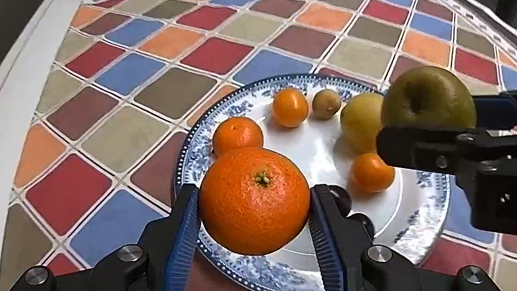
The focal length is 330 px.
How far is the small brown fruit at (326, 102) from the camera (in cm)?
29.0
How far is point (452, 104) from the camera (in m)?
0.12
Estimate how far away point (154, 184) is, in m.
0.25
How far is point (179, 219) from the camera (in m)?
0.09
